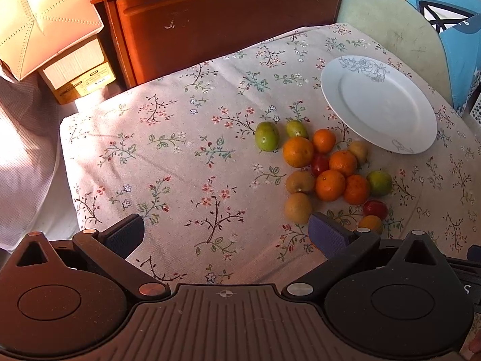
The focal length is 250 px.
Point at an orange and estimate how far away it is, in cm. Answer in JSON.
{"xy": [330, 184], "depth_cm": 23.3}
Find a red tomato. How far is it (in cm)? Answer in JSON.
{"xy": [377, 208], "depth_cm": 22.4}
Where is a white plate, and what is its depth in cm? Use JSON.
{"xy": [372, 97], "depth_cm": 33.3}
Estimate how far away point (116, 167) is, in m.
0.264
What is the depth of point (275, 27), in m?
0.407
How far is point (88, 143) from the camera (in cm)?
28.1
